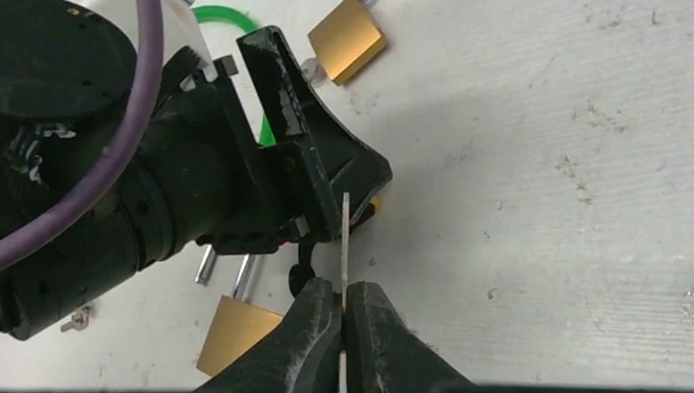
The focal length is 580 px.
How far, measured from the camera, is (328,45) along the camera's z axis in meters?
0.400

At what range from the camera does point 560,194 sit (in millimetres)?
280

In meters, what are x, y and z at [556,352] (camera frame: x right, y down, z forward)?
(0.095, 0.070, 0.255)

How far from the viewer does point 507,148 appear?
1.006 feet

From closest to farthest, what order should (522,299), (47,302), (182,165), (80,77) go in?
(80,77)
(47,302)
(182,165)
(522,299)

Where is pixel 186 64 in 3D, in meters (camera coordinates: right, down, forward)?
(-0.068, -0.056, 0.248)

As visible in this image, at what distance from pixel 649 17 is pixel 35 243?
0.935 feet

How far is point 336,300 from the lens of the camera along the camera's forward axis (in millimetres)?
134

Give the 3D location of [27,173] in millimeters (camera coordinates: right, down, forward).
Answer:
(-91, -7, 164)

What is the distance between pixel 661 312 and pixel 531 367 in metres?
0.060

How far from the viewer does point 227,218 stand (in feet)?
0.900

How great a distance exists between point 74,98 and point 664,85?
249mm

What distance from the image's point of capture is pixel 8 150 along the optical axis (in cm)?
15.7

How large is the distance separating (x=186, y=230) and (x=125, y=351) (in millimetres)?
256

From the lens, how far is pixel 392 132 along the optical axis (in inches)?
14.14

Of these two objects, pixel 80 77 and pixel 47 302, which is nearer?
pixel 80 77

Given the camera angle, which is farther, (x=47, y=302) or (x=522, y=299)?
(x=522, y=299)

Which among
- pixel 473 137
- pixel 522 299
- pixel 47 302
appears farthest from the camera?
pixel 473 137

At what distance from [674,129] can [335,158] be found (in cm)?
15.9

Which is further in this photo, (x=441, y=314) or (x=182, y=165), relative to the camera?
(x=441, y=314)

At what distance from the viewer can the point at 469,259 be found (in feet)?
0.974

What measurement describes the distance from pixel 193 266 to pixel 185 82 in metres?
0.210

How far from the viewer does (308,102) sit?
27.6 cm
